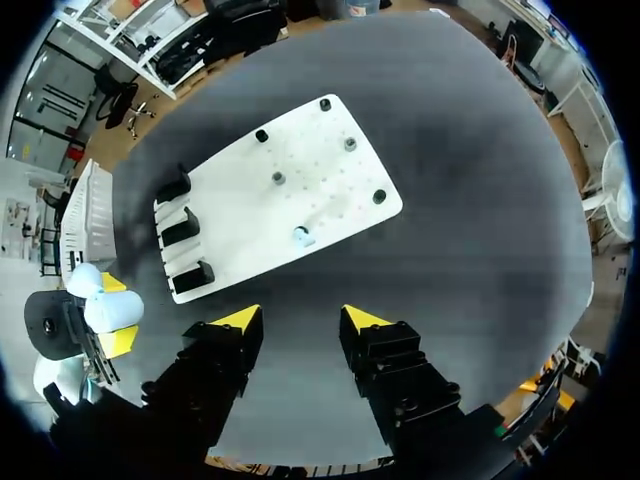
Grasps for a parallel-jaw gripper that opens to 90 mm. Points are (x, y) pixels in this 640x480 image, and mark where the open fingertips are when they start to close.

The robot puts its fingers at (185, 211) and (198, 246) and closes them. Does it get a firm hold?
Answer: Yes

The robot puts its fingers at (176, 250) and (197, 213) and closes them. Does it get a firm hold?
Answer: No

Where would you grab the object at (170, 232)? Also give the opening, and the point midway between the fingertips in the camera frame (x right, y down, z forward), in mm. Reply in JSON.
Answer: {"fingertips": [[183, 216], [191, 248]], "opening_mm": 43, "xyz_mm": [-147, -1, 229]}

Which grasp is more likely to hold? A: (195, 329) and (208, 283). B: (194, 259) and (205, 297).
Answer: B

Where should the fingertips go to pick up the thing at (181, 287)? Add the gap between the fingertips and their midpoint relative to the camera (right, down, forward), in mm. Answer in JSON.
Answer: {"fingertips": [[195, 261], [205, 295]], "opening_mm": 42, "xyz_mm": [-124, 52, 218]}

